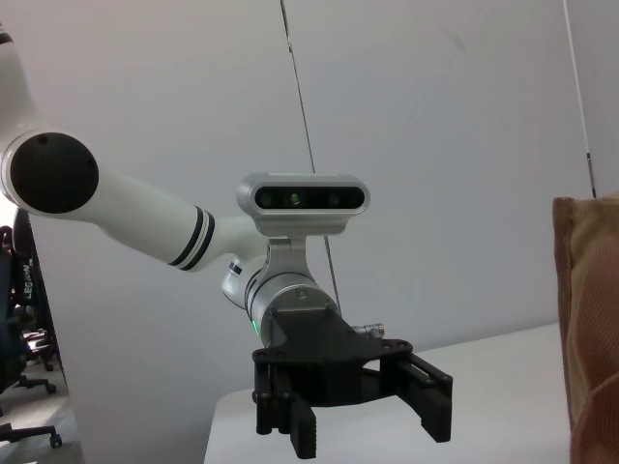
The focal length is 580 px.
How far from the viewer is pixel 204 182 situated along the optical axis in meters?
0.82

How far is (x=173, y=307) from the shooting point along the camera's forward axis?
2.698 feet

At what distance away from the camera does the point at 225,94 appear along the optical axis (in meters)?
0.81

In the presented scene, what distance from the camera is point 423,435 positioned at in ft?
1.86

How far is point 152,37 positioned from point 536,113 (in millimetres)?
553

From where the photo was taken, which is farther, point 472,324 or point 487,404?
point 472,324

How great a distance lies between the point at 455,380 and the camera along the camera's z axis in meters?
0.70

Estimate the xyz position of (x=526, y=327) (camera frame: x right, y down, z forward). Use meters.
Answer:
(0.309, 0.138, 0.867)

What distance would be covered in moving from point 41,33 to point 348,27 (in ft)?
1.35

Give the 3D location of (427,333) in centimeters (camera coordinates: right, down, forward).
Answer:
(16.2, 14.5, 85.3)

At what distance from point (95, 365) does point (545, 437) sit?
589 millimetres

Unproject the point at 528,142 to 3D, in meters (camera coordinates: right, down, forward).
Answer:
(0.310, -0.133, 0.860)

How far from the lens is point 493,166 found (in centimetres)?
85.7

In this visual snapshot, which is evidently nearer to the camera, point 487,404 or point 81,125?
point 487,404

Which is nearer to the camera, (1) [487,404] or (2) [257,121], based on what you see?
(1) [487,404]

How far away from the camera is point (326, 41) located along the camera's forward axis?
32.43 inches

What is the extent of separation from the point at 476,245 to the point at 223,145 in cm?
39.0

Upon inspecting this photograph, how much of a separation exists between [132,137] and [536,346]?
0.61m

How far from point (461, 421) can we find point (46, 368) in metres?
4.28

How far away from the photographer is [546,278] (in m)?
0.87

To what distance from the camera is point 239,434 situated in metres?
0.65
